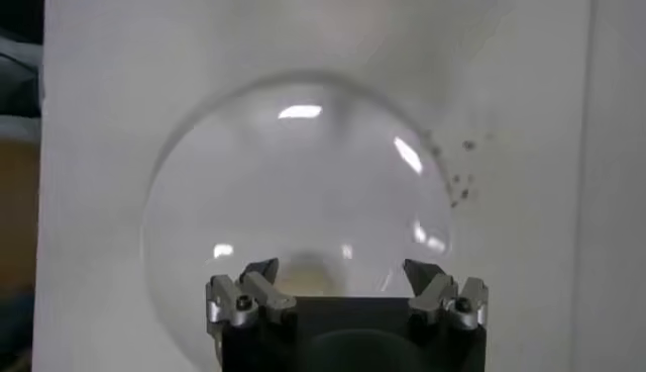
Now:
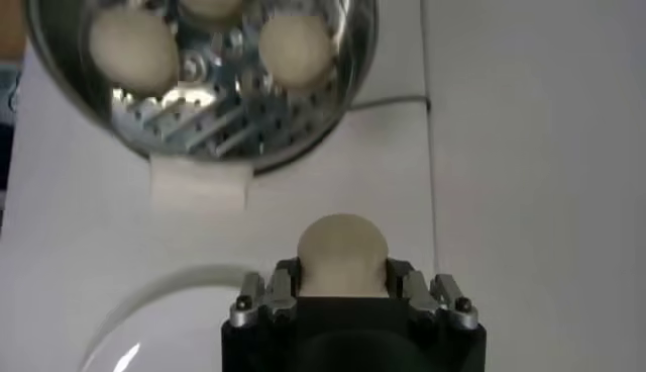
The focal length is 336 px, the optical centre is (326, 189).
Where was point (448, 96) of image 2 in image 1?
out of view
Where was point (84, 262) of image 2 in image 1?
[156, 50]
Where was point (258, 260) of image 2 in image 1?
[372, 73]
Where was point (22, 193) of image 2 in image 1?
out of view
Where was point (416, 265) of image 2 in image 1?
[563, 106]
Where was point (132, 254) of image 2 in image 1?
[216, 46]
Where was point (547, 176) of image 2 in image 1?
out of view
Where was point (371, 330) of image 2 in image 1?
on the gripper
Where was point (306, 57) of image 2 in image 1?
out of view
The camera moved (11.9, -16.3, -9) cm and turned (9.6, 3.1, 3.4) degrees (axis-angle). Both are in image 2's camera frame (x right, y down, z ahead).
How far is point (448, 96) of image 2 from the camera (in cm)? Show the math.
Match in image 1: out of view, so can't triangulate
Depth by eye ≈ 56.2 cm
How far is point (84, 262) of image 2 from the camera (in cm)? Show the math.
Match in image 1: (156, 50)
Lens distortion: small
Without the rotation = (156, 50) rotated by (-9.6, -3.1, -3.4) degrees = (136, 120)
Parallax in y = 120 - 262 = -142 px
Pixels from centre = 120 - 189 = -69 px
Depth = (focal length · move down - pixels from centre · move ahead) / parallax = (336 · (-16.3) - (-69) · (-9)) / (-142) = (-5476.8 - 621) / (-142) = -6097.8 / (-142) = 42.9 cm
